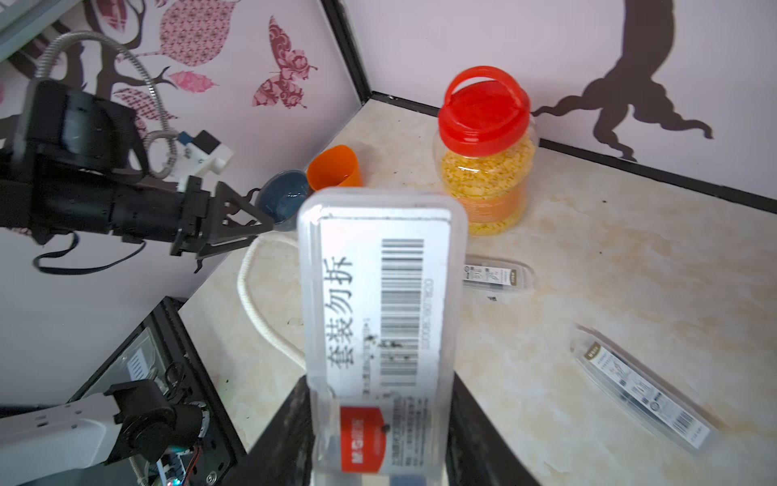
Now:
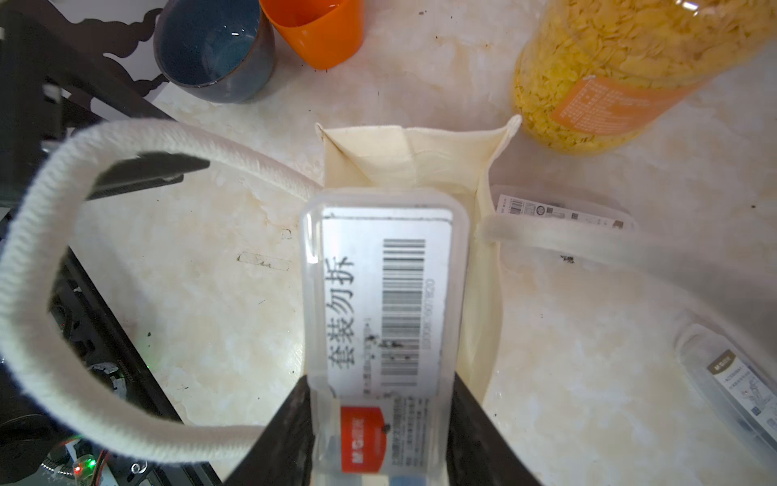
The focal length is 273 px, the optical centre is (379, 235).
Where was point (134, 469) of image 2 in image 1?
[208, 480]
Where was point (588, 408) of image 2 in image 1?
[519, 400]
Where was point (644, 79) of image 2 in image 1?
[481, 196]
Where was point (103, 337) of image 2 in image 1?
[199, 384]
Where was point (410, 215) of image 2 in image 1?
moved
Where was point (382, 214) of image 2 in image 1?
moved
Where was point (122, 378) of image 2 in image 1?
[207, 411]
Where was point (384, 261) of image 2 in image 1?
moved
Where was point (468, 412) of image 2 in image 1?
on the gripper
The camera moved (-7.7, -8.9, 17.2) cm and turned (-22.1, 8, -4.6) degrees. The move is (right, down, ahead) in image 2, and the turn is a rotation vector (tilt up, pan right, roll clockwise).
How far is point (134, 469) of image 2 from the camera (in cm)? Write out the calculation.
In image 1: (208, 480)
Lens distortion: small, but non-square pixels can throw off triangulation
Depth by eye ≈ 29.5 cm
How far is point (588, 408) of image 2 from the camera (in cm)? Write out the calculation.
In image 1: (519, 400)
Lens distortion: small, but non-square pixels can throw off triangulation
Depth by eye ≈ 25.2 cm
